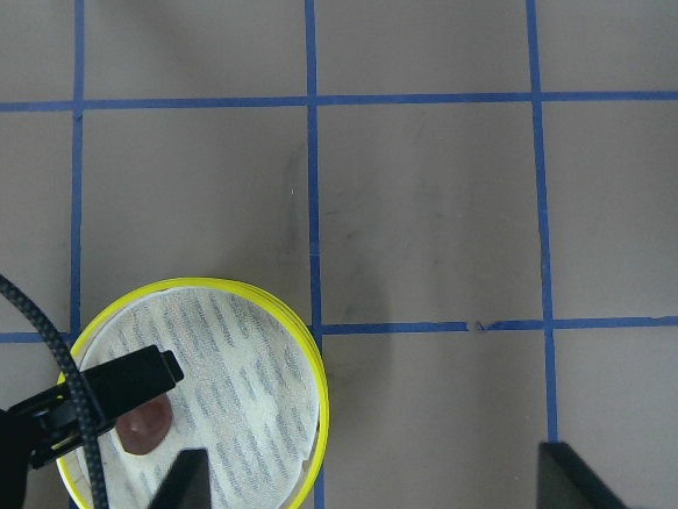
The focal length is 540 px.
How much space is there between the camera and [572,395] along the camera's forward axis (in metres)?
0.551

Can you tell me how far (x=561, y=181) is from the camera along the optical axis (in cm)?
56.5

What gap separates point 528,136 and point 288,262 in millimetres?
283

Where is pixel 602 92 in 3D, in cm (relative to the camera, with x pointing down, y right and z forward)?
(-17.2, 28.0, 57.1)

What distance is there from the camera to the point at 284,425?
45.6 cm

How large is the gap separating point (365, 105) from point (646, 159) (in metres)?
0.301

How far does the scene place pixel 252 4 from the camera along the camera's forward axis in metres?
0.567

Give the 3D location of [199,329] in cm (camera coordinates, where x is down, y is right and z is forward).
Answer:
(6.5, -12.0, 46.2)

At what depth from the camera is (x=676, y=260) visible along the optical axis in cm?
56.2

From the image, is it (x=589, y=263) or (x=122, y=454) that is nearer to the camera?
(x=122, y=454)

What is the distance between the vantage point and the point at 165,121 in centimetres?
55.7

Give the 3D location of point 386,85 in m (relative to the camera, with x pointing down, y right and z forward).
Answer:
(-0.178, 0.050, 0.566)

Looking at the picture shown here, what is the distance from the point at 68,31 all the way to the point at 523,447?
639 mm

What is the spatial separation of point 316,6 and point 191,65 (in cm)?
14.7

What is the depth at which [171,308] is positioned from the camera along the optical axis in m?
0.462

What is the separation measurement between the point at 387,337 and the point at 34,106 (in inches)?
17.24

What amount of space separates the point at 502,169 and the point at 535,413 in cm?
25.4

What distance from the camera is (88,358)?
45.1 cm

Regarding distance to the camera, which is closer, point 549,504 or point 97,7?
point 549,504

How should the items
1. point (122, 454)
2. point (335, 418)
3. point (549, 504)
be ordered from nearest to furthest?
point (549, 504) < point (122, 454) < point (335, 418)

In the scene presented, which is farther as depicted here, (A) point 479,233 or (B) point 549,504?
(A) point 479,233

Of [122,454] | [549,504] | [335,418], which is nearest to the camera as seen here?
[549,504]

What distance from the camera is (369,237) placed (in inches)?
21.89
